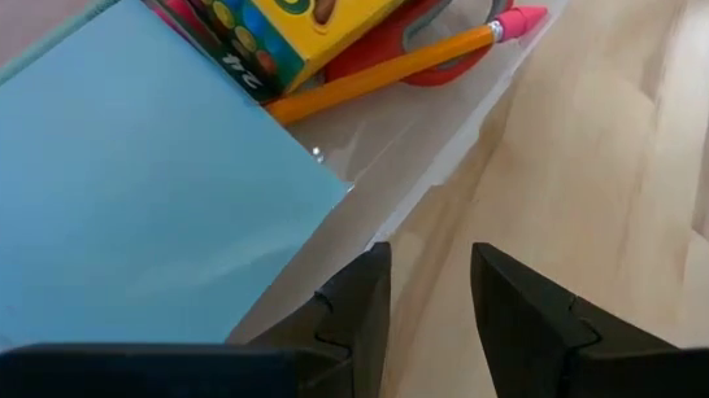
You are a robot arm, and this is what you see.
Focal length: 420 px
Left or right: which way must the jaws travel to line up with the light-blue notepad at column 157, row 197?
Left.

